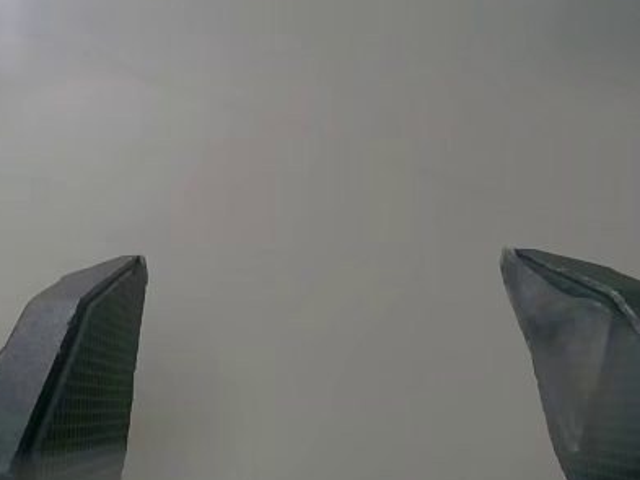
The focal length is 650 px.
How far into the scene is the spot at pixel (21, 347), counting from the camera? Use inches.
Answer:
2.6
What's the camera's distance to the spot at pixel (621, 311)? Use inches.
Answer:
3.0
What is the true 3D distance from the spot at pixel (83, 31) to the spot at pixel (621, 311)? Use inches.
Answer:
17.0
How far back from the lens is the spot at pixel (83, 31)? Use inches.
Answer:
16.9
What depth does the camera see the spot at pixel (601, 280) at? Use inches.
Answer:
3.3
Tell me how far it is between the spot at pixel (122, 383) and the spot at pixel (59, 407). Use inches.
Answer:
0.9
